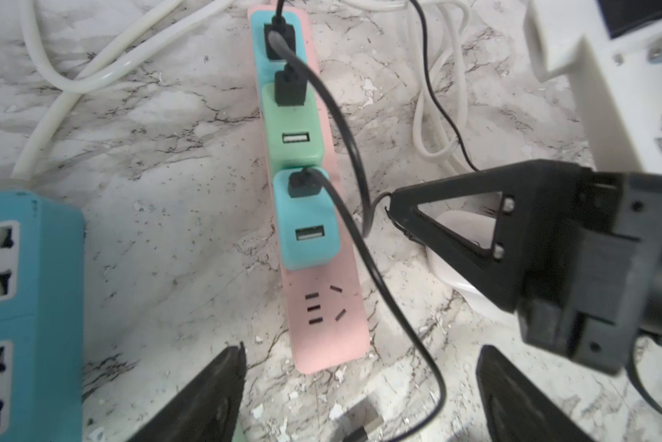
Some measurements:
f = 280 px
- the long pink plastic power strip at (324, 333) left/right of gripper: Left.
- fingertip approach distance the long pink plastic power strip at (324, 333): 4.3 centimeters.
